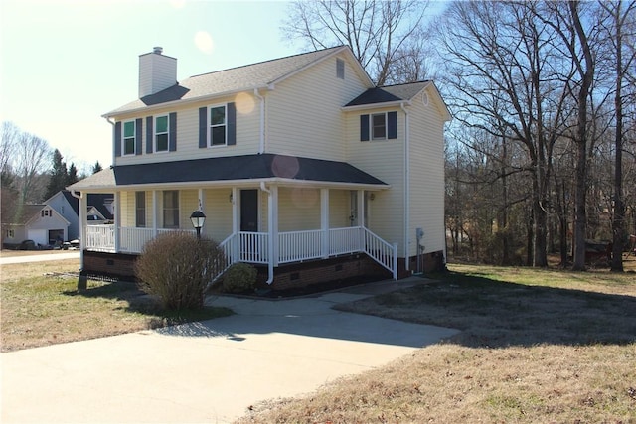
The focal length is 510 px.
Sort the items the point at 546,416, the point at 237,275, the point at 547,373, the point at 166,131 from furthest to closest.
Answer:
the point at 166,131 → the point at 237,275 → the point at 547,373 → the point at 546,416

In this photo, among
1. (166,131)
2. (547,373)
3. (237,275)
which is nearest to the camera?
(547,373)

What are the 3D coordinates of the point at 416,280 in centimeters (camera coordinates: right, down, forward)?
(316, 219, 1639)

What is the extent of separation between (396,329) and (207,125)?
10.1m

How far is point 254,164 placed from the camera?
14.3 metres

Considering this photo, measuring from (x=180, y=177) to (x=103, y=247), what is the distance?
4.40 meters

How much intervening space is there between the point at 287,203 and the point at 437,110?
7.75 m

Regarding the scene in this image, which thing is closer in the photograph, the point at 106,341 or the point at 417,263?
the point at 106,341

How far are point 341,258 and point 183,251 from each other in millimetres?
6293

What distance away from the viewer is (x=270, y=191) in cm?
1325

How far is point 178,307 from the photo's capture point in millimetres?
10352

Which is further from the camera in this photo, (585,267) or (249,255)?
(585,267)

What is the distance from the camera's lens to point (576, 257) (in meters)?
23.4

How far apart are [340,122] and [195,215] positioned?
845cm

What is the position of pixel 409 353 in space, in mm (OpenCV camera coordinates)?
(1319, 2025, 7355)

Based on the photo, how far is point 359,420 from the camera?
15.5ft

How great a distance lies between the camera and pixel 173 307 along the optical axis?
10375 millimetres

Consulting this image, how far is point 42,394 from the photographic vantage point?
5.50m

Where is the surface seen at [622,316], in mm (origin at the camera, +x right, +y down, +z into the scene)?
(6076, 2081, 10227)

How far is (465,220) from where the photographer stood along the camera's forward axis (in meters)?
34.6

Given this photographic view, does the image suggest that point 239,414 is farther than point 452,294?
No

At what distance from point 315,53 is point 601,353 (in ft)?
46.4

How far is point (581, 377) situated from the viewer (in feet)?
19.0
